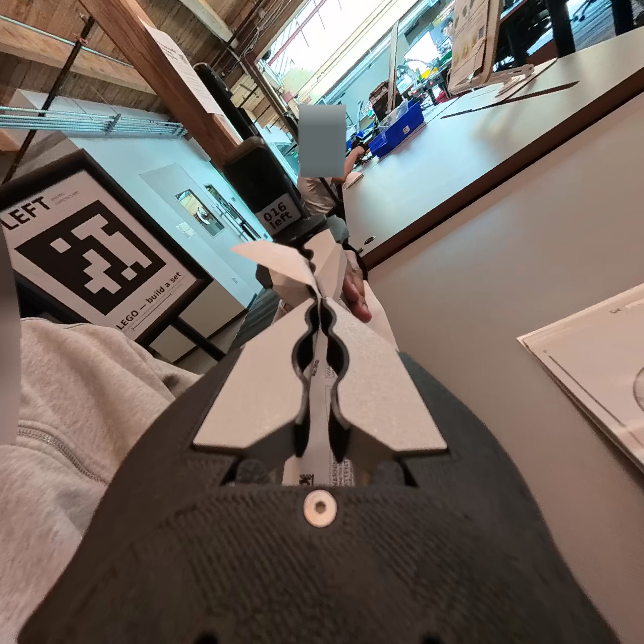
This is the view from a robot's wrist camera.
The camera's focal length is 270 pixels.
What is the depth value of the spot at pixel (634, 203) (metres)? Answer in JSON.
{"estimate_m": 0.313}

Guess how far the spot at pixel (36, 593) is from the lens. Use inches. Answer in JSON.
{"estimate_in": 6.0}

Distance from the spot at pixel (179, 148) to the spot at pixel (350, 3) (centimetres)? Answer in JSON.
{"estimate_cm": 384.5}

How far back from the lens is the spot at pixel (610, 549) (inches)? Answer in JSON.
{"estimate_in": 6.2}

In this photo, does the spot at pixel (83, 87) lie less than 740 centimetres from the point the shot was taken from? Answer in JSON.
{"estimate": true}

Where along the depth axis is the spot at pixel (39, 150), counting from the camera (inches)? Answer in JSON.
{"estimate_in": 123.1}

